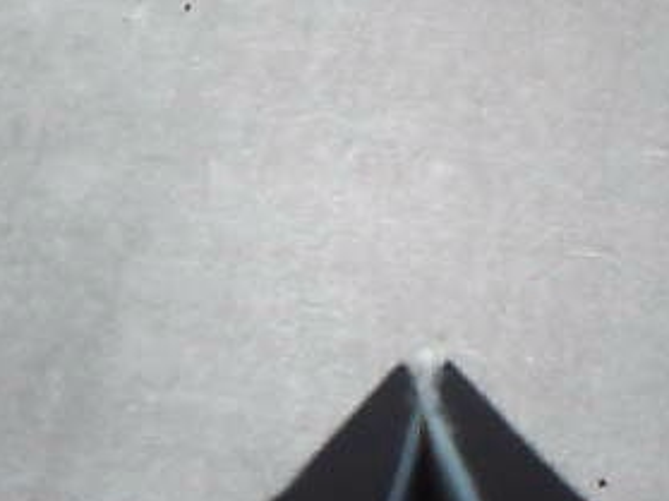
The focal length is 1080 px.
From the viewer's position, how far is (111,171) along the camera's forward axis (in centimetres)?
45.0

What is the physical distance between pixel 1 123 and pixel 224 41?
0.327 feet

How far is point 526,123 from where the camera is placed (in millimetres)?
420

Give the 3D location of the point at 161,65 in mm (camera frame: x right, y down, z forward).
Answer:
(-74, -79, 467)

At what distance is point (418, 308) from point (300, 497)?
305 millimetres

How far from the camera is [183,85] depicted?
460 millimetres

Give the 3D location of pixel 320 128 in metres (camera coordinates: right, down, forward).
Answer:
(-0.006, -0.050, 0.439)

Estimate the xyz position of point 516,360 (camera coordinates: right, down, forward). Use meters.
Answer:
(0.065, 0.039, 0.384)

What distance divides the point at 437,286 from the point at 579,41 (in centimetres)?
11.9

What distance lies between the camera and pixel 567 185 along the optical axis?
406 millimetres

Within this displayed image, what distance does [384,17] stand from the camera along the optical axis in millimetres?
454

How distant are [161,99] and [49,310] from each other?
9.9cm

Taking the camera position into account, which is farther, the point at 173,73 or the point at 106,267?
the point at 173,73

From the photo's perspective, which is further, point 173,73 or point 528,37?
point 173,73

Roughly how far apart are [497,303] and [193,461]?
122 millimetres

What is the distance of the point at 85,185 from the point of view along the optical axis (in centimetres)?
45.0

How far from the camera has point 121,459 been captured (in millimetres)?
399

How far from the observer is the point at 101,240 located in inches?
17.22

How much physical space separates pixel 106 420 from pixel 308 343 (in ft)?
0.254

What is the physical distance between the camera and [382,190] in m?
0.421

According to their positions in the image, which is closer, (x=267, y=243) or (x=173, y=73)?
(x=267, y=243)
